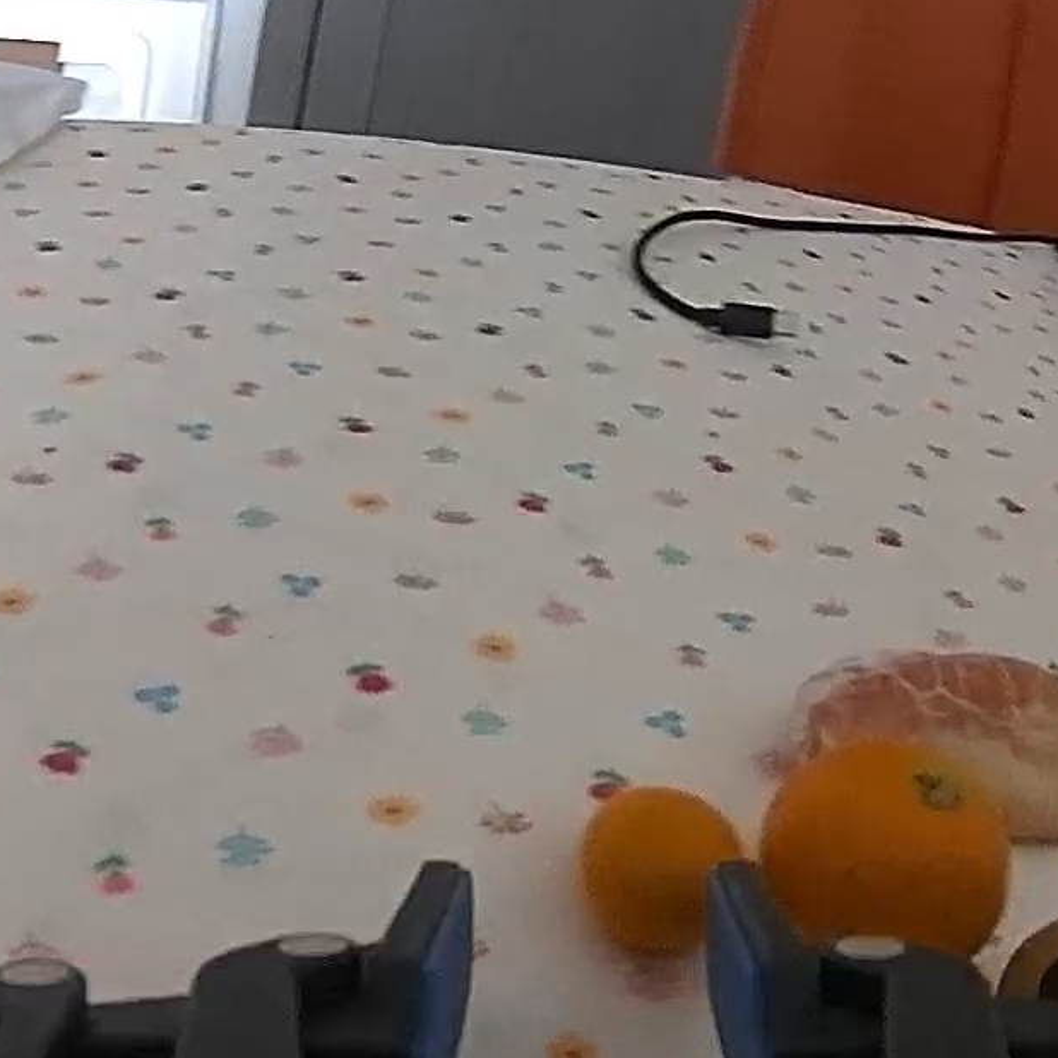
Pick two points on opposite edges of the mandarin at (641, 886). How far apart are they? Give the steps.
True span ≈ 2.5 cm
Endpoints: (613, 946), (686, 794)
Span in the image = √((686 - 613)² + (946 - 794)²) = 169 px
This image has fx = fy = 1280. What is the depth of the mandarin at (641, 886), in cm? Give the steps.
Distance = focal length × true span / span in the image = 1280 × 2.5 / 169 = 18.9 cm
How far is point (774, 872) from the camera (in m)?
0.18
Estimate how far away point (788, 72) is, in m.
0.67
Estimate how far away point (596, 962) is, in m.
0.18
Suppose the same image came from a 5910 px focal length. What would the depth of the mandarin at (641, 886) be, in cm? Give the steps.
Distance = focal length × true span / span in the image = 5910 × 2.5 / 169 = 87.4 cm
